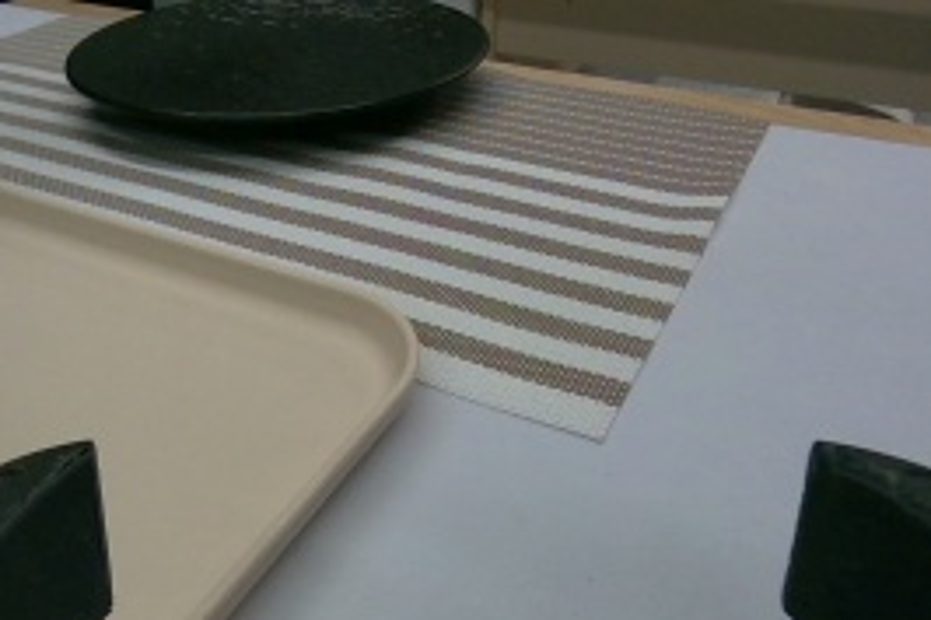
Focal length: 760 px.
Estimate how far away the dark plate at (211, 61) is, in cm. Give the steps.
True span: about 19.6 cm
Edge pixels: (68, 63), (477, 63)
Span in pixels = 477 - 68 = 409 px
Depth = focal length * true span / span in pixels = 760 * 19.6 / 409 = 36.4 cm
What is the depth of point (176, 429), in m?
0.195
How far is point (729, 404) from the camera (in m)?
0.202
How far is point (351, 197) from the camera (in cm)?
29.7
